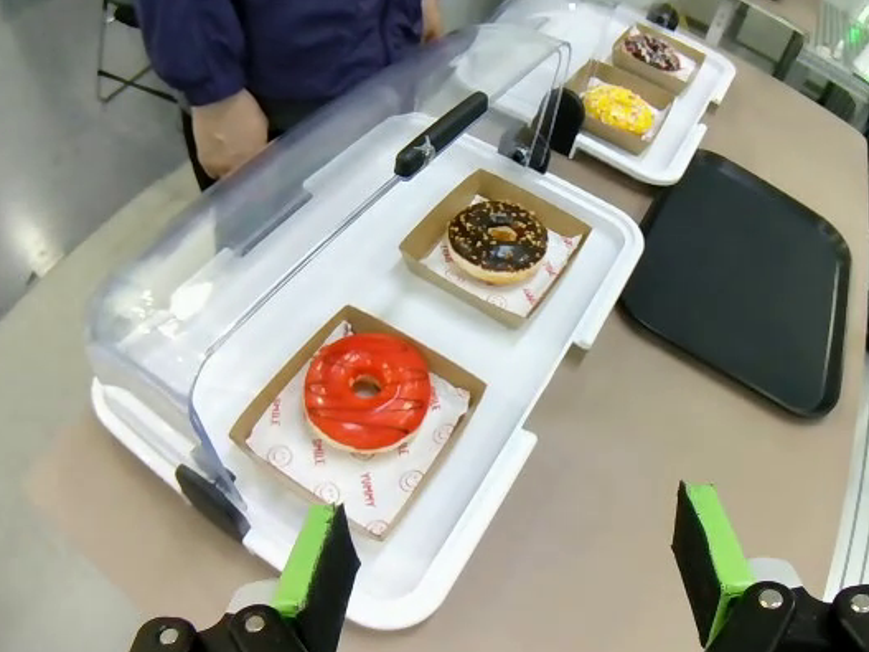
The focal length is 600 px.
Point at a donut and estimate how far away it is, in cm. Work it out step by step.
Pixel: (368, 385)
Opposite edges: (304, 393), (431, 393)
Span in pixels = 431 - 304 = 127 px
True span ~ 9.1 cm
Depth = focal length * true span / span in pixels = 600 * 9.1 / 127 = 43.0 cm
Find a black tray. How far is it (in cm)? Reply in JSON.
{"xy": [741, 278], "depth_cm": 61.8}
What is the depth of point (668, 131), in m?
0.75
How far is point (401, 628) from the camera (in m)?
0.34
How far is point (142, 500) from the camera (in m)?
0.37
